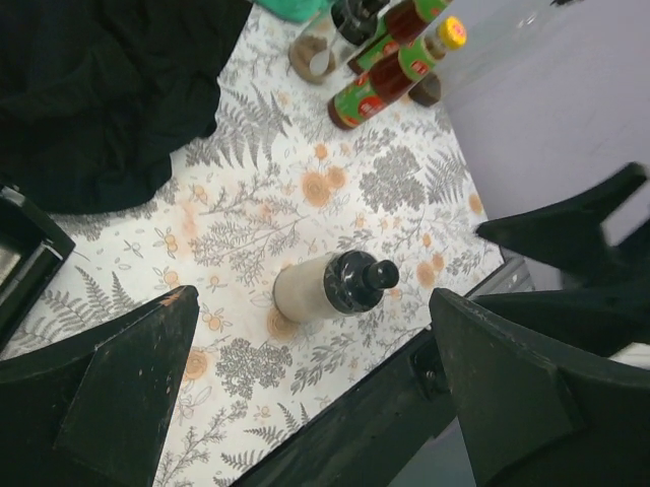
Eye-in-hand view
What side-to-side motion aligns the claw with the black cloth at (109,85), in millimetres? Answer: 164 millimeters left.
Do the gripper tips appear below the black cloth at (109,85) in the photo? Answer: Yes.
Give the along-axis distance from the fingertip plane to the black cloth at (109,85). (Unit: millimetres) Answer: 214 millimeters.
